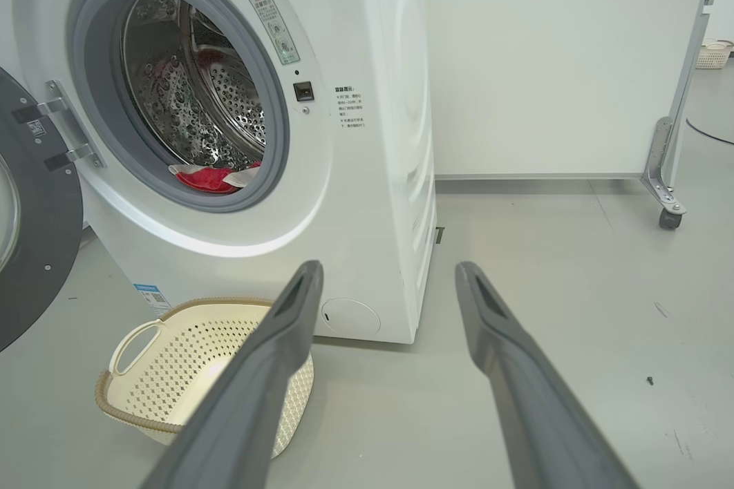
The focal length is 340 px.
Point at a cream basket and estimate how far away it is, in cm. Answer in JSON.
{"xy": [149, 394], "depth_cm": 59.0}
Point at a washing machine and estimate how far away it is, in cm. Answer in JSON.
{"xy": [106, 89], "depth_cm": 53.0}
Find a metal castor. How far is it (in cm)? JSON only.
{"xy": [668, 222], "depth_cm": 86.4}
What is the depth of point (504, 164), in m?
1.059
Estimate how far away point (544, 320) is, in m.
0.709
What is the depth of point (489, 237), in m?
0.974
